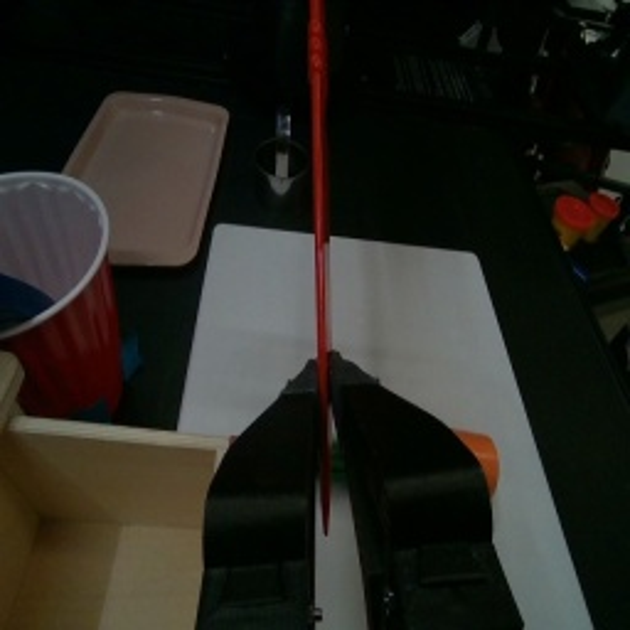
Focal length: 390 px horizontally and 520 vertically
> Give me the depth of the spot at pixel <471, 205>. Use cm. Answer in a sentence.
Looking through the camera, the spot at pixel <471, 205> is about 50.1 cm away.
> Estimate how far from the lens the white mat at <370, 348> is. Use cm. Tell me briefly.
The white mat at <370, 348> sits 36.5 cm from the camera.
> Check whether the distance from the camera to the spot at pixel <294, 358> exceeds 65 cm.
nope
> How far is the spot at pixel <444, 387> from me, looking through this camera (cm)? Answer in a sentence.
Looking through the camera, the spot at pixel <444, 387> is about 35.2 cm away.
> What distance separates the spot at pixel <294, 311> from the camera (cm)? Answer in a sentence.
The spot at pixel <294, 311> is at a depth of 37.7 cm.
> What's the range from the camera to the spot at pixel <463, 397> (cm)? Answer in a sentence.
Along the camera's viewing axis, the spot at pixel <463, 397> is 35.0 cm out.
